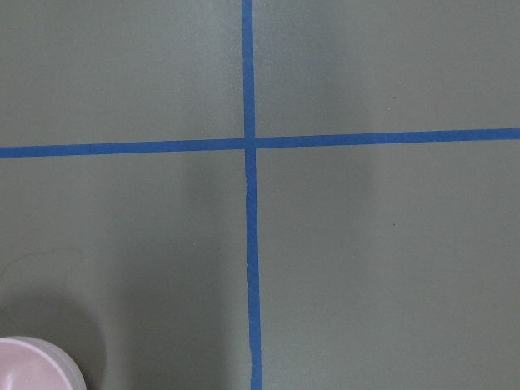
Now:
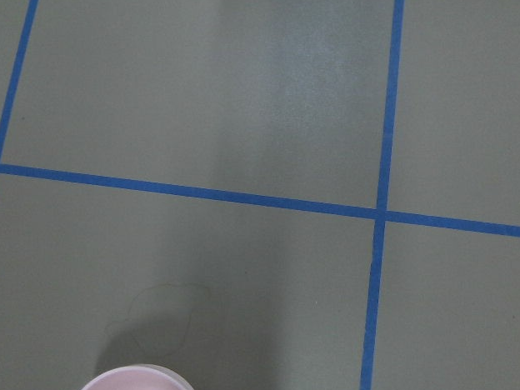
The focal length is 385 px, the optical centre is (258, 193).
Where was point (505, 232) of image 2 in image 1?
[377, 142]
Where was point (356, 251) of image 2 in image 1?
[229, 184]
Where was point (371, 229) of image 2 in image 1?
[242, 159]
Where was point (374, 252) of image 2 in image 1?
[248, 182]
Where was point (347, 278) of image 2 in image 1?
[223, 214]
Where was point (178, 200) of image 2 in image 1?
[34, 161]
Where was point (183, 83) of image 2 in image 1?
[23, 35]
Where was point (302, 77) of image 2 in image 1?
[151, 11]
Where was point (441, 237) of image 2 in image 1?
[313, 157]
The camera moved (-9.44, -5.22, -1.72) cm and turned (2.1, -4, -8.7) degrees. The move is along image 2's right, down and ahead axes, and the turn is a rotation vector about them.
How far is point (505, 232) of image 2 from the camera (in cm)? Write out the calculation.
Match in image 1: (377, 142)
Lens distortion: small
Corrected for the turn = (377, 142) rotated by (-2.1, 4, 8.7) degrees = (412, 176)
Shift in x = 412 - 505 = -93 px
Pixels from centre = 412 - 258 = 154 px
Depth = (focal length * move right - pixels from centre * move ahead) / shift = (385 * (-9.44) - 154 * (-1.72)) / (-93) = (-3634.4 - (-264.88)) / (-93) = -3369.52 / (-93) = 36.2 cm
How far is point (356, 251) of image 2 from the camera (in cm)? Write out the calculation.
Match in image 1: (229, 184)
Lens distortion: small
Corrected for the turn = (229, 184) rotated by (-2.1, 4, 8.7) degrees = (256, 196)
Shift in x = 256 - 356 = -100 px
Pixels from centre = 256 - 258 = -2 px
Depth = (focal length * move right - pixels from centre * move ahead) / shift = (385 * (-9.44) - (-2) * (-1.72)) / (-100) = (-3634.4 - 3.44) / (-100) = -3637.84 / (-100) = 36.4 cm
